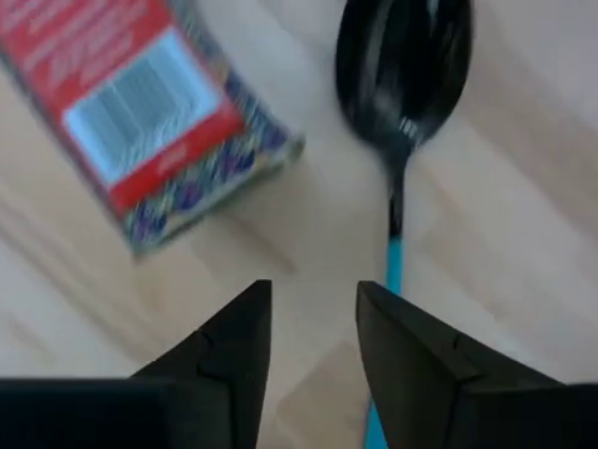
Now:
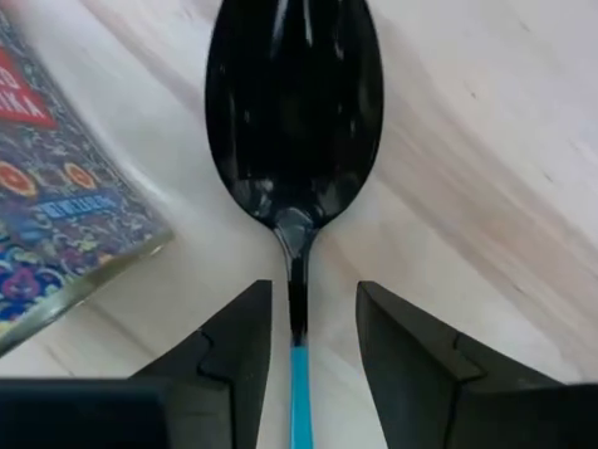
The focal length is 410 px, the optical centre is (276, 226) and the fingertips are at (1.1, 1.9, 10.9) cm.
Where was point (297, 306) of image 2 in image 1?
[396, 211]
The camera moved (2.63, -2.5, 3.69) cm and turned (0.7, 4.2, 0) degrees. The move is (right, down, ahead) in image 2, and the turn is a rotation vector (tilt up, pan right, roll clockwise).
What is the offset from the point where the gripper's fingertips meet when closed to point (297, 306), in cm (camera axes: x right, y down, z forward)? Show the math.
Same point in image 1: (396, 211)
Lens distortion: small
Corrected for the turn = (396, 211) rotated by (-0.7, -4.2, 0) degrees = (364, 216)
Shift in y = 216 − 306 = -90 px
Pixels from centre = 216 − 226 = -10 px
Depth = (focal length × move down − pixels from centre × move ahead) ÷ shift = (410 × (-2.5) − (-10) × 3.69) ÷ (-90) = (-1025 − (-36.9)) ÷ (-90) = -988.1 ÷ (-90) = 11.0 cm
Right of the camera = (x − centre x) × depth ÷ focal length = (297 − 276) × 11.0 ÷ 410 = 0.6 cm
Down from the camera = (y − centre y) × depth ÷ focal length = (306 − 226) × 11.0 ÷ 410 = 2.1 cm
Offset = (right, down, depth) − fingertips = (0.6, 2.1, 11.0) − (1.1, 1.9, 10.9) = (-0.5, 0.2, 0.1) cm
Between the fingers? yes
